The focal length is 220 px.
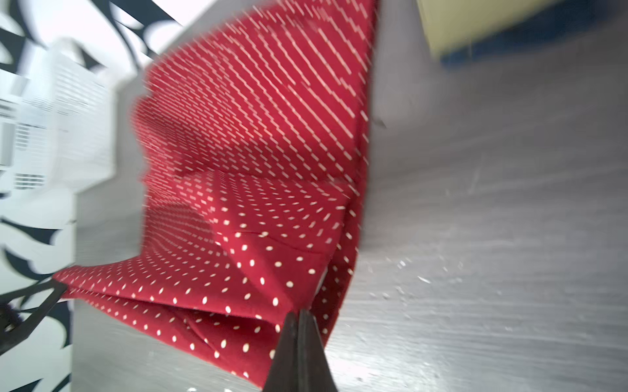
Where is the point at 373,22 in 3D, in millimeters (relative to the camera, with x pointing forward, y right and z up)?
(200, 66, 150)

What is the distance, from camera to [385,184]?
18.8 centimetres

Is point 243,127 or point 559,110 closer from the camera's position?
point 559,110

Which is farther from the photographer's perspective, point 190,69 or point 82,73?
point 82,73

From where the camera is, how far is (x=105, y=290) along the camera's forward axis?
0.770 feet

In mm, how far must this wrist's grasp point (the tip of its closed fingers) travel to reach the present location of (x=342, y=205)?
100

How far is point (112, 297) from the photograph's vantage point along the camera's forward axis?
23.9cm

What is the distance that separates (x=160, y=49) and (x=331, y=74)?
0.43 meters

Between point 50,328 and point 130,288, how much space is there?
67.1cm

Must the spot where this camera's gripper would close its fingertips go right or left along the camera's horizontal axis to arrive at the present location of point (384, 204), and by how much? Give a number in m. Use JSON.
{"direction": "right", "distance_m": 0.072}

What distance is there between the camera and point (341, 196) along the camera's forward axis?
0.607ft

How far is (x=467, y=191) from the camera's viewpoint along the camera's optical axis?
15.8 centimetres

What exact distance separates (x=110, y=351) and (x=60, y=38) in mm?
578

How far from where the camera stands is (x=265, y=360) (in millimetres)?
122

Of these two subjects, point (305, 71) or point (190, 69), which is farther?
point (190, 69)

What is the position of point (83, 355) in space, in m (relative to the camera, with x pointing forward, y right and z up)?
(0.517, -0.511, -0.349)

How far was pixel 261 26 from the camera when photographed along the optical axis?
0.860 feet

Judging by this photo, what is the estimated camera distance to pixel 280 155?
234mm

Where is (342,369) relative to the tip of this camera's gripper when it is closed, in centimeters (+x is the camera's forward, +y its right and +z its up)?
(10.2, 3.9, -9.3)

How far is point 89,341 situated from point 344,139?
27.64 inches

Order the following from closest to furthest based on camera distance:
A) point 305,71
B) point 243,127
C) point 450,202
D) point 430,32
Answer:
point 430,32
point 450,202
point 305,71
point 243,127

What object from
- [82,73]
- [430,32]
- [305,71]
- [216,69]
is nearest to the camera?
[430,32]

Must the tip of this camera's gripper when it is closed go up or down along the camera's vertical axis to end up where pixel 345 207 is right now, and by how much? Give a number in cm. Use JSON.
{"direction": "up", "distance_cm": 4.3}

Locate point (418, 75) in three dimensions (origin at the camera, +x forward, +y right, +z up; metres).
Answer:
(0.180, 0.096, 0.093)

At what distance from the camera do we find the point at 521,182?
0.14 m

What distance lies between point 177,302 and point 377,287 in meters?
0.16

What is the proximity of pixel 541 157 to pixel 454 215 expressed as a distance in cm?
5.8
